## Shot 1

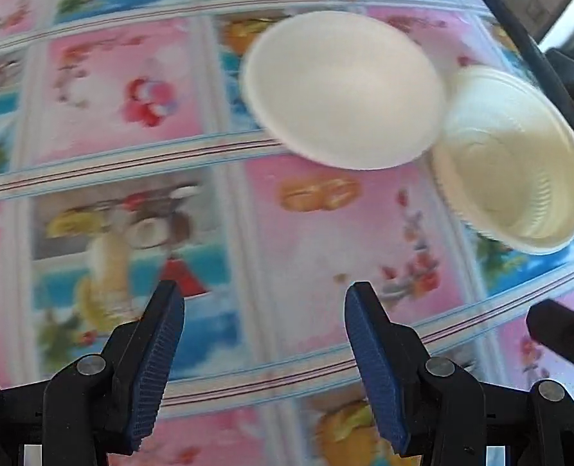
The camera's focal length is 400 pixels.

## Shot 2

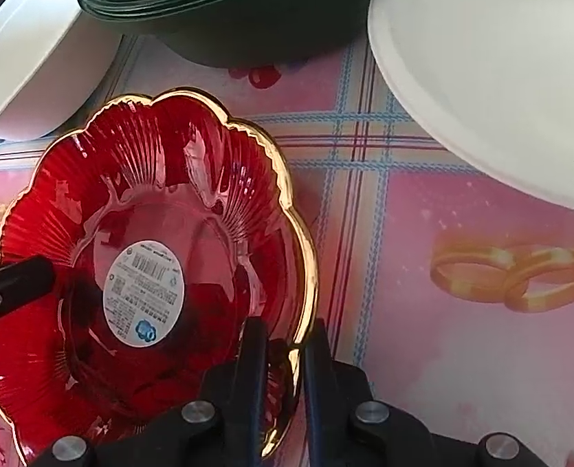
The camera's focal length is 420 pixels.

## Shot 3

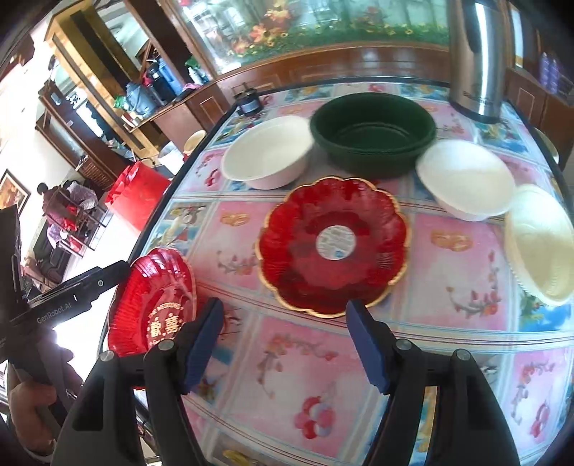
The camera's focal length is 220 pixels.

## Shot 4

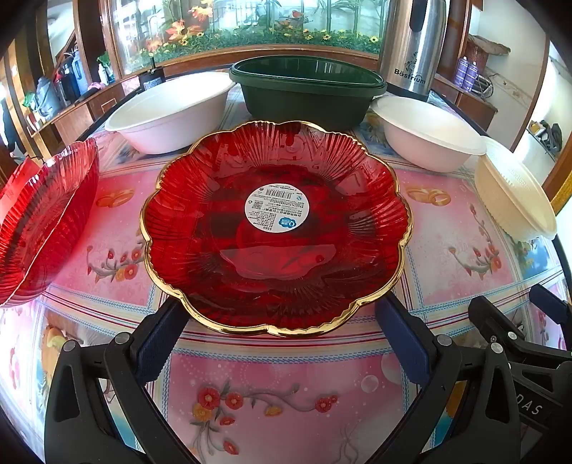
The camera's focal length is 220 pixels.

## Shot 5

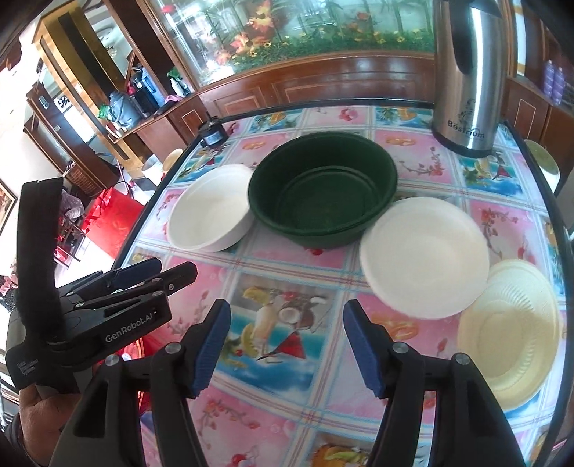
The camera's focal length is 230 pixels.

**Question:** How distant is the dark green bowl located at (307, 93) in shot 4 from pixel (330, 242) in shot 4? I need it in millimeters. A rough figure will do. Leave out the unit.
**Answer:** 117

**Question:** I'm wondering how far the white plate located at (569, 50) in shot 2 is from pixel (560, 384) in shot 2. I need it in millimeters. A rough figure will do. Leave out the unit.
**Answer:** 113

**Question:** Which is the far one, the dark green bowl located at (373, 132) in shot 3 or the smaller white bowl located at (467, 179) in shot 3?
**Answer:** dark green bowl

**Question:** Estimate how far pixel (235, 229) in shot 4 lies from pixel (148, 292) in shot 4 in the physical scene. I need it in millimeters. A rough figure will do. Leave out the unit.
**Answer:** 68

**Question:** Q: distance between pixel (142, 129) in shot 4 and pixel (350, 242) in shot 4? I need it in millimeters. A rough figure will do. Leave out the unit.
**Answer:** 178

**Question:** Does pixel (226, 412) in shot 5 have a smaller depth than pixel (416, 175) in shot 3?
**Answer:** Yep

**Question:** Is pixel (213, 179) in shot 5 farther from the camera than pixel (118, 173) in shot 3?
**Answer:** Nope

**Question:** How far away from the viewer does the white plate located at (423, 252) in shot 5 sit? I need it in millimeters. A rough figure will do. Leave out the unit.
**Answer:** 210

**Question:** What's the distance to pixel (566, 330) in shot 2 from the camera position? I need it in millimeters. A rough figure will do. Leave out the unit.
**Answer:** 104

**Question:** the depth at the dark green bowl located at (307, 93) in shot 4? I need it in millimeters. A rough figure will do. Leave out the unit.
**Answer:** 148

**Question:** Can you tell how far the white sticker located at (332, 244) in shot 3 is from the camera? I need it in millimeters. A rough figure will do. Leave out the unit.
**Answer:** 241

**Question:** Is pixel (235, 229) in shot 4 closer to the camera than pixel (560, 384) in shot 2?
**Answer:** Nope

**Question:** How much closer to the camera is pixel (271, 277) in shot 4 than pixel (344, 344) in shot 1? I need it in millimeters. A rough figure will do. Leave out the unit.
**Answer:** 103

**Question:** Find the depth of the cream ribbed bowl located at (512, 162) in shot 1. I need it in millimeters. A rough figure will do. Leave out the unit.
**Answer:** 283

